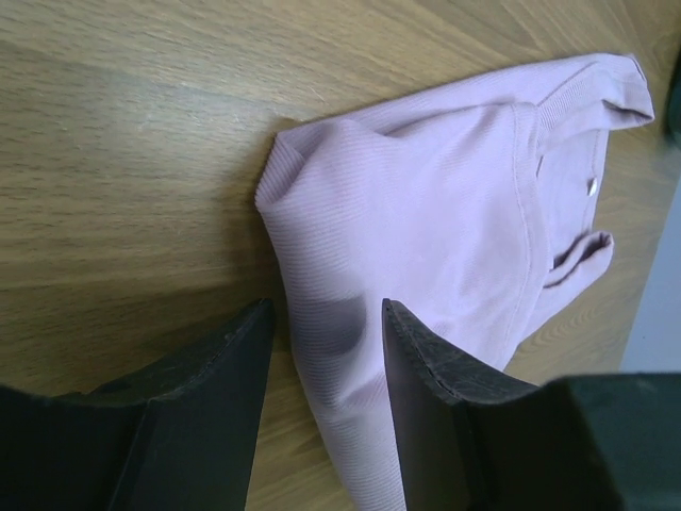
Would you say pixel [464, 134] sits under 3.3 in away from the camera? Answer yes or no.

No.

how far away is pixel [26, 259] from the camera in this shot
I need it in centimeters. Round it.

Close to 10 cm.

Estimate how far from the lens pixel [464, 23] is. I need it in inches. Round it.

8 in or so.

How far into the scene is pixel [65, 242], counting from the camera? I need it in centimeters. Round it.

I'd say 11 cm.

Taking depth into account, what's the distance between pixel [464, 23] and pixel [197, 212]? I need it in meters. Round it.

My estimate is 0.15 m.

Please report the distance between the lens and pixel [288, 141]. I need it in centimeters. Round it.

It's roughly 14 cm from the lens.

